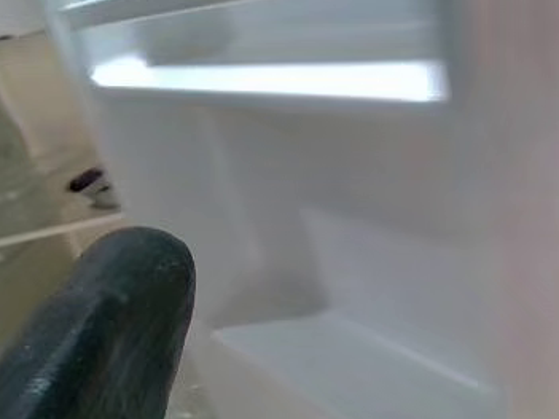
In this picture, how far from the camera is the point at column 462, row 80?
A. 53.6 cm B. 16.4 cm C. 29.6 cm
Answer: B
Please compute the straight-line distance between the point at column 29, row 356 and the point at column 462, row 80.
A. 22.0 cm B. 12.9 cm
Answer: B
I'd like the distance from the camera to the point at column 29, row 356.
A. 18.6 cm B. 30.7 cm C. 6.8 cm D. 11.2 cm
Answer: C
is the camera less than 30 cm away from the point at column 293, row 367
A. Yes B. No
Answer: B
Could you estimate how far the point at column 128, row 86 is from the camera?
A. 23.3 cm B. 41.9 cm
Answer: B
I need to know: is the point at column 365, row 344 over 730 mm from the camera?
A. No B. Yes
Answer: A
